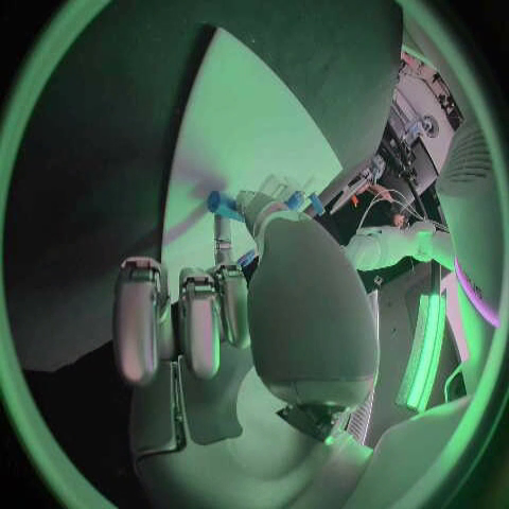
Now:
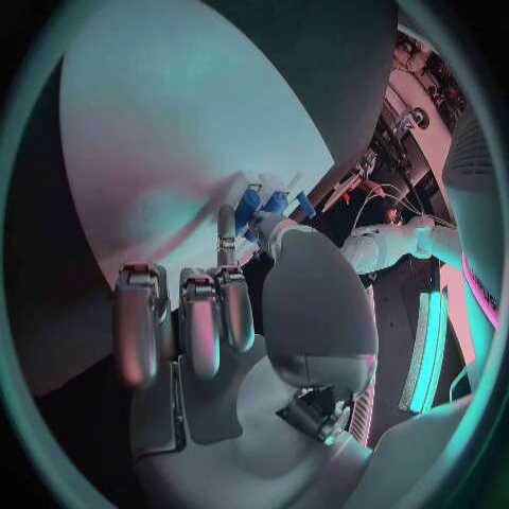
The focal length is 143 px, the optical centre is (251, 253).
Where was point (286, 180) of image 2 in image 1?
[302, 182]
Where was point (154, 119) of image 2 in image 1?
[232, 135]
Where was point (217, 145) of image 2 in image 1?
[262, 155]
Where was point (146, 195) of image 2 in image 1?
[212, 184]
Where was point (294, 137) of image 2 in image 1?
[311, 150]
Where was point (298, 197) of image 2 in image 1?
[310, 197]
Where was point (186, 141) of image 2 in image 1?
[245, 151]
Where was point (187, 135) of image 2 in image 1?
[247, 147]
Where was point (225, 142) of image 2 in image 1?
[267, 154]
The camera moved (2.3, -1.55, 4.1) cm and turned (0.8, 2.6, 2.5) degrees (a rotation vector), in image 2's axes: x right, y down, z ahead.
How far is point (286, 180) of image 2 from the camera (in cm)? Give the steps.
Same point in image 1: (302, 182)
Lens distortion: too large to triangulate
Depth ≈ 18.6 cm
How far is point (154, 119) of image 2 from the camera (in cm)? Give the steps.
Same point in image 1: (232, 135)
Lens distortion: too large to triangulate
Depth ≈ 4.3 cm
